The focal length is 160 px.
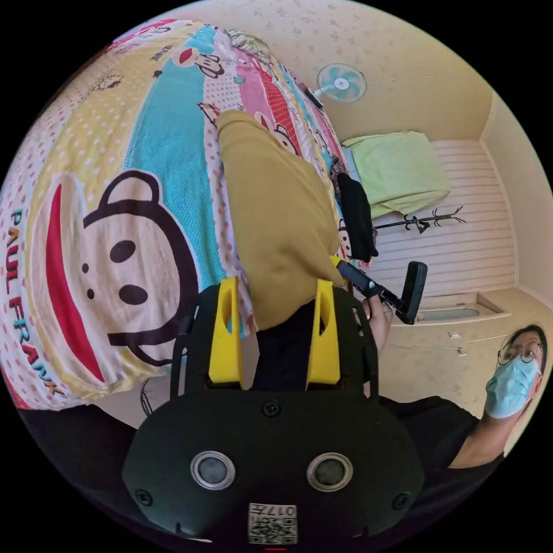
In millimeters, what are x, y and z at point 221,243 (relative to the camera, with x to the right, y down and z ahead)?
(-64, -43, 170)

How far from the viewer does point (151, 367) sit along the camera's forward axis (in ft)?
0.373

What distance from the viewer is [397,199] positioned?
1429 mm

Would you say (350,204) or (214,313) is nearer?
(214,313)

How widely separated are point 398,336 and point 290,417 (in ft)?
5.083

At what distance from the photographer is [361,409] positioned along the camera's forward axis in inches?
1.72

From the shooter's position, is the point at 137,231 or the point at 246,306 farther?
the point at 246,306

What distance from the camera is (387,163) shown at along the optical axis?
130.2 cm

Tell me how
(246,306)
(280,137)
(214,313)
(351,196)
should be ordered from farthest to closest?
(351,196) → (280,137) → (246,306) → (214,313)

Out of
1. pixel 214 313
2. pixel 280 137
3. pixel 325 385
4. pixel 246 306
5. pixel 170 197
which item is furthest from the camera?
pixel 280 137

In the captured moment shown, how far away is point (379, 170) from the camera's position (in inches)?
54.24

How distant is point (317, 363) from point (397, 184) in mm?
2147

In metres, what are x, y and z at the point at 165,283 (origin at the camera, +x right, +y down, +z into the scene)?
(-0.101, 0.001, 0.125)

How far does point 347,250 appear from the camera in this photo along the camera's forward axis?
583 millimetres

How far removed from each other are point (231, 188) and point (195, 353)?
6.90 inches

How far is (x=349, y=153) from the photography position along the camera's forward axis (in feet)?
4.807

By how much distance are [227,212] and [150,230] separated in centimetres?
9.3

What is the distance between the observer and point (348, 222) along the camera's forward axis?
24.28 inches

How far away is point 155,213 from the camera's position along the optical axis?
0.382 feet

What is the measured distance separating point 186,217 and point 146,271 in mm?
66

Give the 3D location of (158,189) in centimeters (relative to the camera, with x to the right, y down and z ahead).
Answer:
(-11.8, -9.1, 11.7)

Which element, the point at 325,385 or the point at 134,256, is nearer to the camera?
the point at 325,385

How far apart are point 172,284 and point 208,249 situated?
5.2cm
